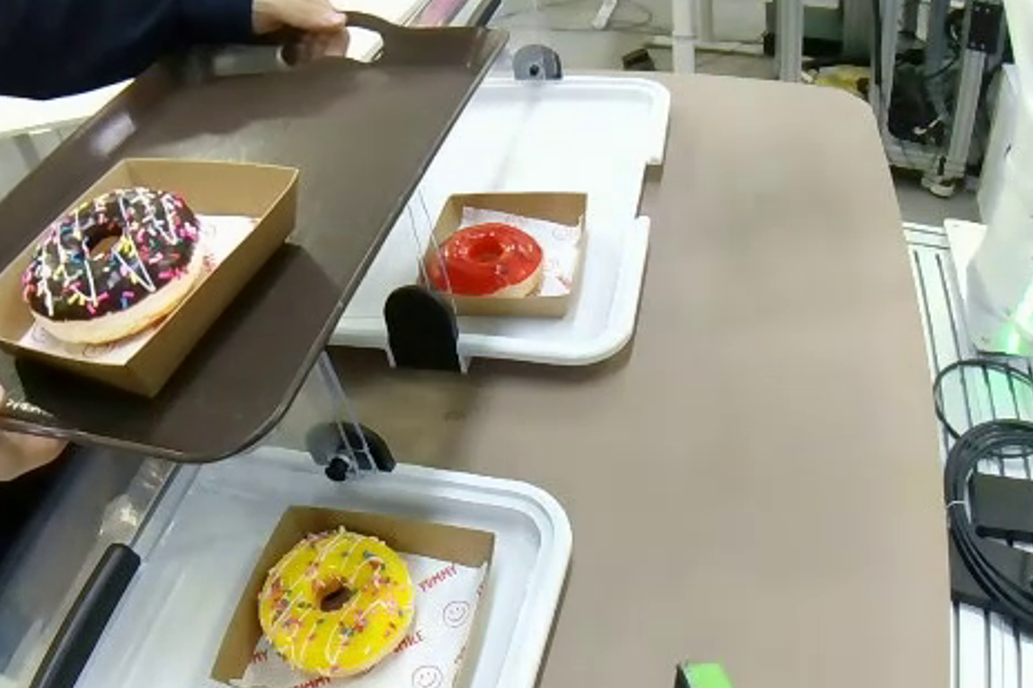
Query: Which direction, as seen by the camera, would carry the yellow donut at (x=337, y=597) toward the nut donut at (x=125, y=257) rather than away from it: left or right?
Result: left
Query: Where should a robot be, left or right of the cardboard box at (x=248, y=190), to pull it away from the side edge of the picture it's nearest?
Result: right
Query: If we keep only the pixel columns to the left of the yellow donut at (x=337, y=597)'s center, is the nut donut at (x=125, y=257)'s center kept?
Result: yes
